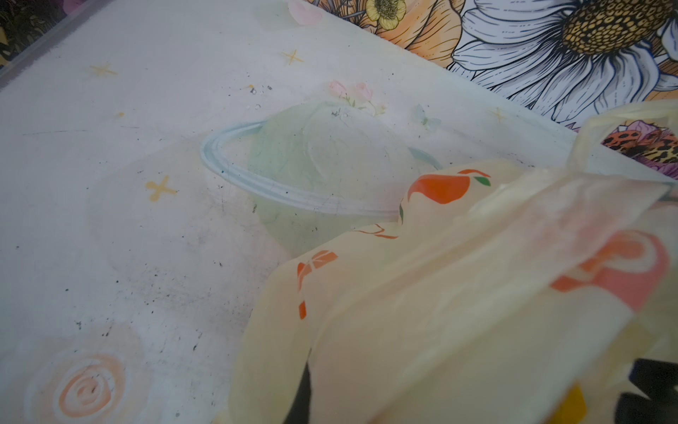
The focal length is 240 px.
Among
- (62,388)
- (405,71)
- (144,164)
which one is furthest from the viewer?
(405,71)

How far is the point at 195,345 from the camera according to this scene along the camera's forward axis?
0.170 m

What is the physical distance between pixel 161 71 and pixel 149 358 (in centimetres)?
25.1

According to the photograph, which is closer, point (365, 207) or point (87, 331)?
point (87, 331)

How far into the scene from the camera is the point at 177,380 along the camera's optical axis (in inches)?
6.33

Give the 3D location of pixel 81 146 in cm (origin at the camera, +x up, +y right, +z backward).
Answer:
(4.6, -21.2, -20.2)

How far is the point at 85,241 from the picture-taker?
17.7 centimetres

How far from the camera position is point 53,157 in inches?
7.60

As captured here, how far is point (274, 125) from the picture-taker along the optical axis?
0.858 feet

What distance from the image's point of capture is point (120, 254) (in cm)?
18.0

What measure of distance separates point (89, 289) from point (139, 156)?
0.105m

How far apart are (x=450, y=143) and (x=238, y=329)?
322mm

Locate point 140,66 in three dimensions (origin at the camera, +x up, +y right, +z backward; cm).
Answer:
(13.4, -19.8, -24.7)

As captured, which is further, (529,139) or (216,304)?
(529,139)

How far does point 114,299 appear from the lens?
0.554 ft

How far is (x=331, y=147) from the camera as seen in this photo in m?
0.270

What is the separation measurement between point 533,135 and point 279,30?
420 millimetres

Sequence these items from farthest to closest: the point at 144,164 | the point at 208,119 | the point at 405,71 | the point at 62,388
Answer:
1. the point at 405,71
2. the point at 208,119
3. the point at 144,164
4. the point at 62,388

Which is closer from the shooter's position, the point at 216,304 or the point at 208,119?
the point at 216,304

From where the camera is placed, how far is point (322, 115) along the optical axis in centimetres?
28.5

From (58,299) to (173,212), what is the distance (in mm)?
85

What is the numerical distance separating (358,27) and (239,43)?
0.624 feet

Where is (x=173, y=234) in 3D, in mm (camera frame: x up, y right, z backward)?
(-23, -128, -194)
